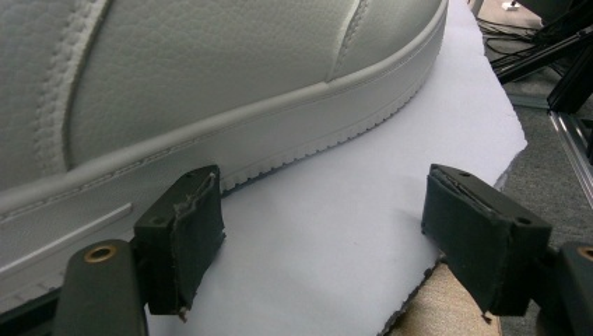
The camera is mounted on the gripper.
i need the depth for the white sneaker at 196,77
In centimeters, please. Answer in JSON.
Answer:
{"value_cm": 8}
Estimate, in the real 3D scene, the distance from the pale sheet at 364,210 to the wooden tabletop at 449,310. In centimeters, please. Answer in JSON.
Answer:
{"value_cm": 4}
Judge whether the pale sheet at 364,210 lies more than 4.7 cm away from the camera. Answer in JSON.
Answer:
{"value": true}
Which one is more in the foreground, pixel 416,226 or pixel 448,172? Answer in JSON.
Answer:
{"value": "pixel 448,172"}
